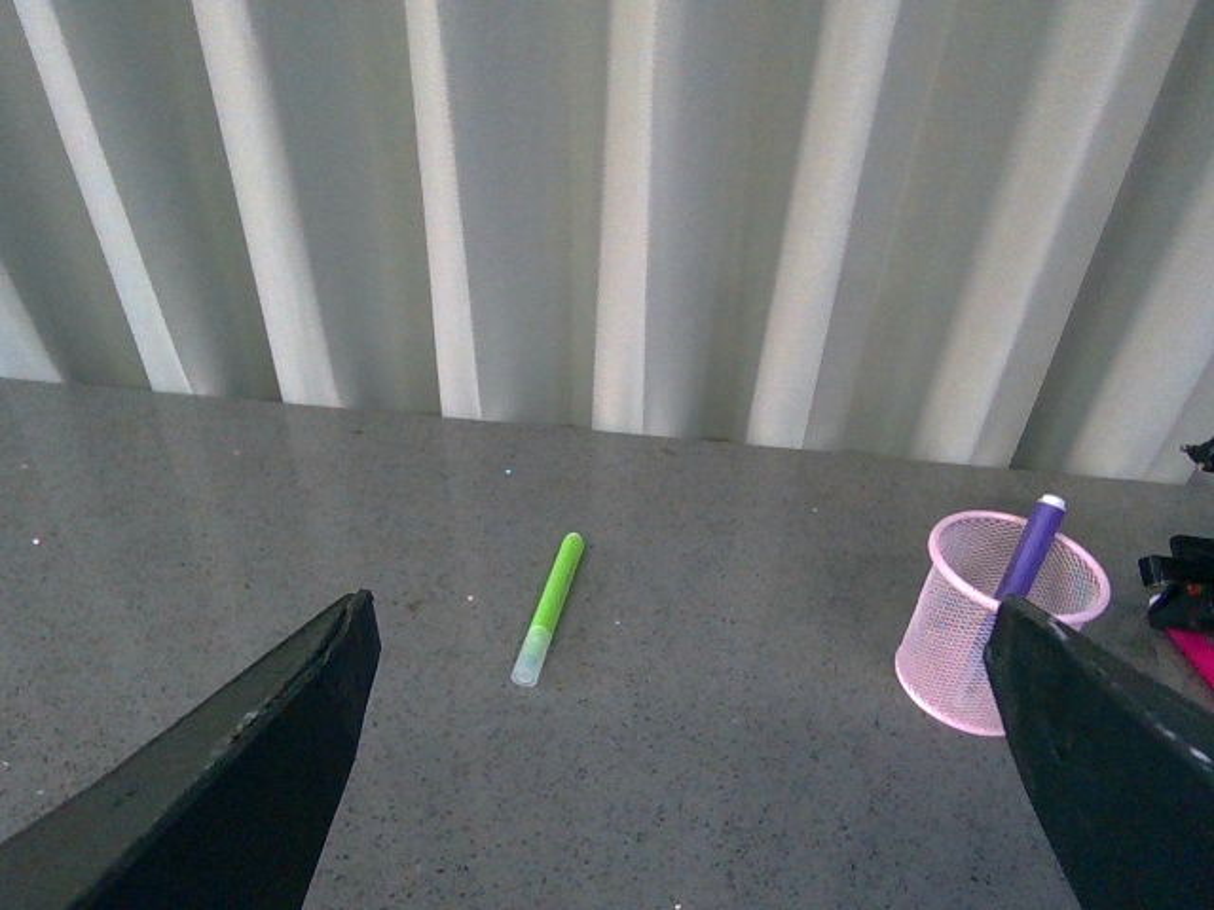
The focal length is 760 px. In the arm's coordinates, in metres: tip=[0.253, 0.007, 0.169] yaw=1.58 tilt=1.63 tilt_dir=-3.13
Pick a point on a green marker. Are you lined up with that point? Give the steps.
Green marker: at (524, 673)
Going straight down, the gripper lands: below the image
Gap right in the image ~ -0.050 m
Gap up in the image ~ 0.260 m
Image right, in the arm's axes = (cos(yaw), sin(yaw)) = (cos(1.58), sin(1.58)) = (-0.009, 1.000)
Image up, in the arm's axes = (-sin(yaw), cos(yaw)) = (-1.000, -0.009)
Move = gap right * image right + gap up * image up = -0.050 * (-0.009, 1.000) + 0.260 * (-1.000, -0.009) = (-0.260, -0.052) m
New position = tip + move = (0.253, 0.007) + (-0.260, -0.052) = (-0.007, -0.045) m
Length of the move = sqrt((-0.260)**2 + (-0.052)**2) = 0.265 m
Lined up (within 0.02 m)? 0.265 >= 0.02, so no
